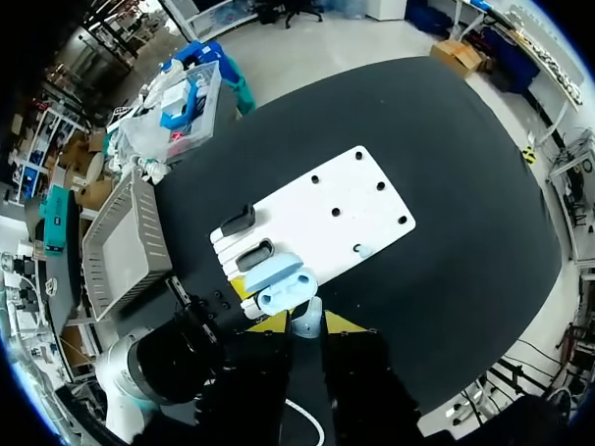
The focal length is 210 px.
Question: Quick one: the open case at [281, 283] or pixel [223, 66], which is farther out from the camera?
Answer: pixel [223, 66]

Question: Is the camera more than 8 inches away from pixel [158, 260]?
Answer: yes

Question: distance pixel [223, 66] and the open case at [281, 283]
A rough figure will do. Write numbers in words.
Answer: fifty-one inches

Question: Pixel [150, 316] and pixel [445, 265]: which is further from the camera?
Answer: pixel [150, 316]

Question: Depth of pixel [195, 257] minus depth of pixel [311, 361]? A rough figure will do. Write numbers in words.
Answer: three inches

